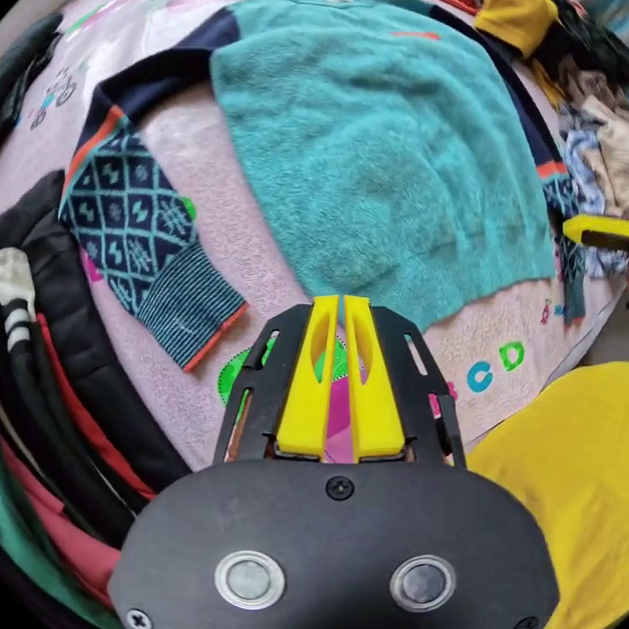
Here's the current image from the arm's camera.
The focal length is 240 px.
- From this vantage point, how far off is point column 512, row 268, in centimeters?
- Maybe 30.0 cm.
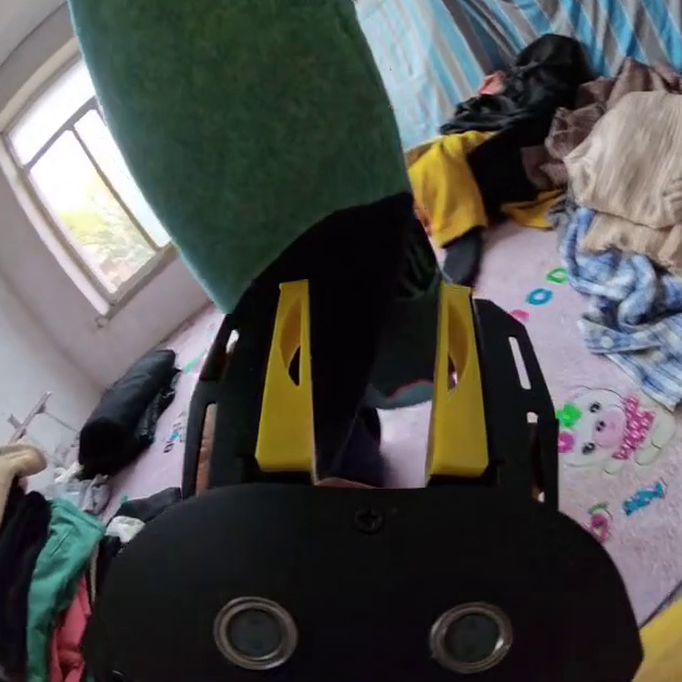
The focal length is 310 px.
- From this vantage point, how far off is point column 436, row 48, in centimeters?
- Maybe 81.0 cm.
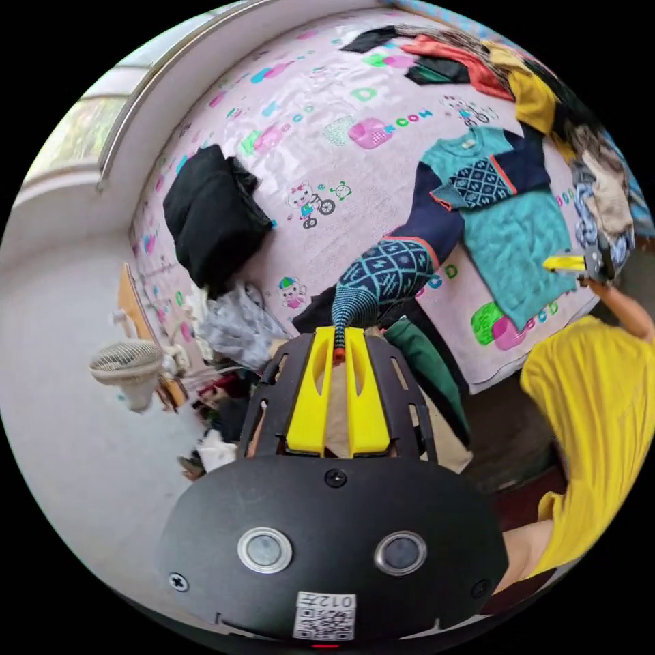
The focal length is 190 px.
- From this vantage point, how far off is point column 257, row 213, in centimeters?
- Maybe 52.9 cm.
